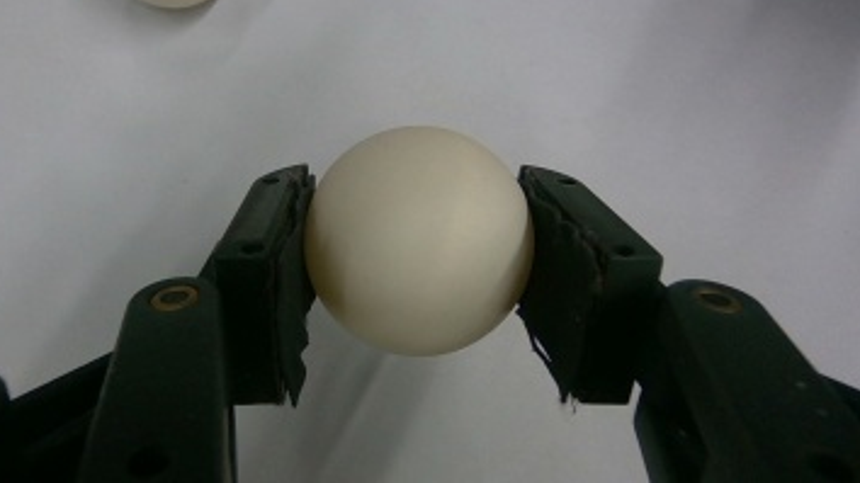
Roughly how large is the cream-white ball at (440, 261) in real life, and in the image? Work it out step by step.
Physical size ≈ 3.4 cm
Edge pixels: (338, 159), (499, 320)
Apparent size = √((499 - 338)² + (320 - 159)²) = 228 px
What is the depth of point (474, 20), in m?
0.181
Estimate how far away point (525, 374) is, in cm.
14.6
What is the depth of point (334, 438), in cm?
13.8
